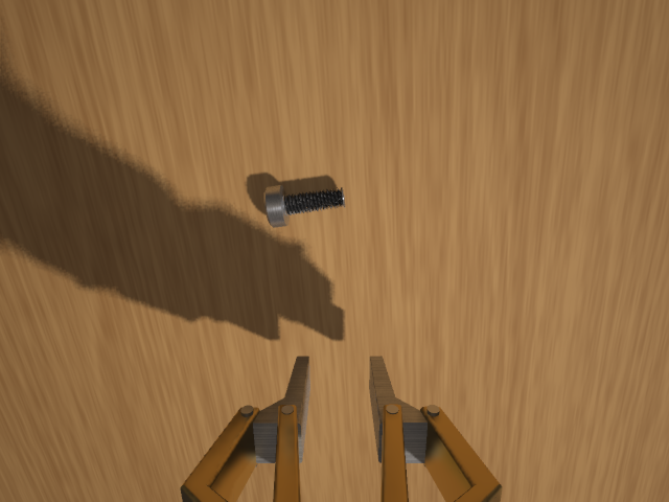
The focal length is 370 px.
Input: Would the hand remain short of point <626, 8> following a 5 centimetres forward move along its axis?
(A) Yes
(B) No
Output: (B) No
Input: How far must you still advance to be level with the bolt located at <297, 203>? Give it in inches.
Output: 0.5 inches
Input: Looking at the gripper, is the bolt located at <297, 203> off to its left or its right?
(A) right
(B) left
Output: (B) left
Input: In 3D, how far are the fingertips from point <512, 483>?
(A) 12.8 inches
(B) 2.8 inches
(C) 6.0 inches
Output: (C) 6.0 inches
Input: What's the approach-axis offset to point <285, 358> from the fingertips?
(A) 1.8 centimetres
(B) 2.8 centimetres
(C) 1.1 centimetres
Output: (B) 2.8 centimetres
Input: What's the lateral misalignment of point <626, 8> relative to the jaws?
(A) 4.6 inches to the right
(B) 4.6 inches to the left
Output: (A) 4.6 inches to the right
